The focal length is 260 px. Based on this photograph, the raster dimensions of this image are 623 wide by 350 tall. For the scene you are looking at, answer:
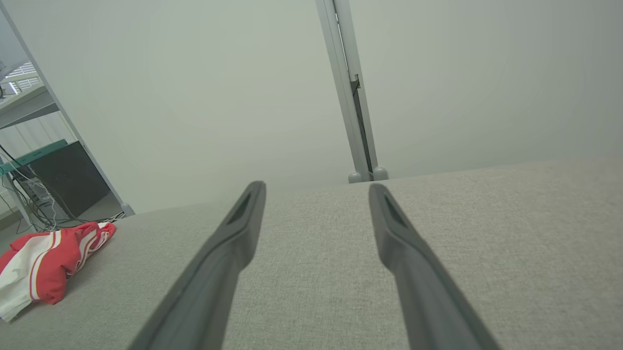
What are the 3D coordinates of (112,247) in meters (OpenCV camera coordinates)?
(-0.353, 0.129, 0.466)

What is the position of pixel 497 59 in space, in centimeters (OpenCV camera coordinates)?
(38.8, -24.2, 52.6)

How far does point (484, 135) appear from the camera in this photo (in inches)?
23.78

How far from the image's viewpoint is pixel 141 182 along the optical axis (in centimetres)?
97.4

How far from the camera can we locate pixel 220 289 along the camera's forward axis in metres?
0.07

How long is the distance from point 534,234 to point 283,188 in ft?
2.12

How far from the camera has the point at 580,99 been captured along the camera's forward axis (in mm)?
517

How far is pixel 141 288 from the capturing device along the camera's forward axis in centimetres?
33.1

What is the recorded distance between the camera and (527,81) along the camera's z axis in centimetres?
52.9

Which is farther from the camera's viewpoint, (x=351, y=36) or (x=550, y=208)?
(x=351, y=36)

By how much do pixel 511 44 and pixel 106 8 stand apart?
3.219ft

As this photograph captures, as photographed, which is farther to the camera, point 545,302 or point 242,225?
point 545,302

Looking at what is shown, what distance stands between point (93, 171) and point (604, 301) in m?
2.53

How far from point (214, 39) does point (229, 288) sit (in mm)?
721

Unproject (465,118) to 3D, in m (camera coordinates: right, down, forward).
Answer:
(0.359, -0.134, 0.597)

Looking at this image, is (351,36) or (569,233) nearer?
(569,233)

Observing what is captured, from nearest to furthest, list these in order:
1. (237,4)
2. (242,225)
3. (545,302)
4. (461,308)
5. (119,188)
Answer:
(461,308)
(242,225)
(545,302)
(237,4)
(119,188)

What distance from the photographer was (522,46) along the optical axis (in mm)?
503

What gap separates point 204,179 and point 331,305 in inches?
29.81

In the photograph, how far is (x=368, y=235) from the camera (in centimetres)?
30.5

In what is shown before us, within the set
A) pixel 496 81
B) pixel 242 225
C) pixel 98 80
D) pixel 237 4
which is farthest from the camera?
pixel 98 80

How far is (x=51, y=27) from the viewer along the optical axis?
75.4 centimetres

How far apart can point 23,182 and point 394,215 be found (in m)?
2.37
